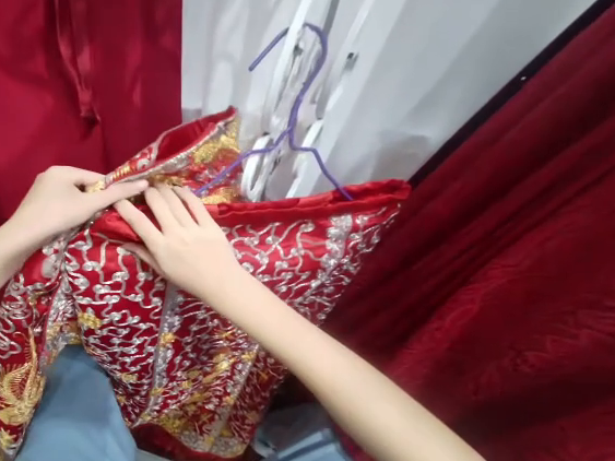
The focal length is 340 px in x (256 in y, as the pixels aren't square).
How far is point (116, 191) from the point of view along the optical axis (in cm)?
26.9

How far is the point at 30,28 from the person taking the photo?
0.308 meters

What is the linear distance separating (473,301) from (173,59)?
534 millimetres

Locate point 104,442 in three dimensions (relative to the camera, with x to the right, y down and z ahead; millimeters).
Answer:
(-262, 401, 384)

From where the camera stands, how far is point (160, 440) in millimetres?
771

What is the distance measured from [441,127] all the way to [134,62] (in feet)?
1.501

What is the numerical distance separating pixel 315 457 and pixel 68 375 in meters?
0.387

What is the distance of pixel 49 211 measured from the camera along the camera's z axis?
0.217 m

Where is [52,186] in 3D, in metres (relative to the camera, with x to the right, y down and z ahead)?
(-0.195, -0.053, 0.232)

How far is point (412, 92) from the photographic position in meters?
0.633

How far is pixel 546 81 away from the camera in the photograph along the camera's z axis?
49.2 cm

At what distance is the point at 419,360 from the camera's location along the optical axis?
44.8cm

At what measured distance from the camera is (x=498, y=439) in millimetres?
362

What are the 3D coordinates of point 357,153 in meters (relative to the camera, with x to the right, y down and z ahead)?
(0.067, -0.169, 0.695)

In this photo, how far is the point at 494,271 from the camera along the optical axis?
410 mm

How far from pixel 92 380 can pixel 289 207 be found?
1.551 feet
